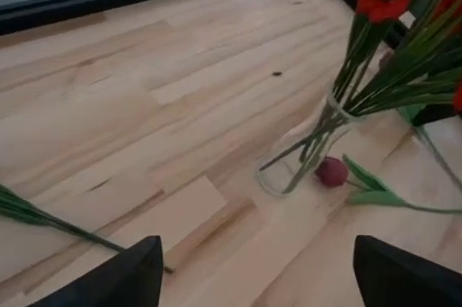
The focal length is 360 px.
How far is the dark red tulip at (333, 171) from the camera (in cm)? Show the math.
Actual size ≈ 3.6 cm
Opposite edges: (322, 182), (343, 162)
Size in pixels = √((343 − 322)² + (182 − 162)²) = 29 px
Depth = focal length × actual size ÷ size in pixels = 360 × 3.6 ÷ 29 = 44.7 cm
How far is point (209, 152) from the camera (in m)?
0.419
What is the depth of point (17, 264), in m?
0.293
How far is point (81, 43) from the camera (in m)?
0.418
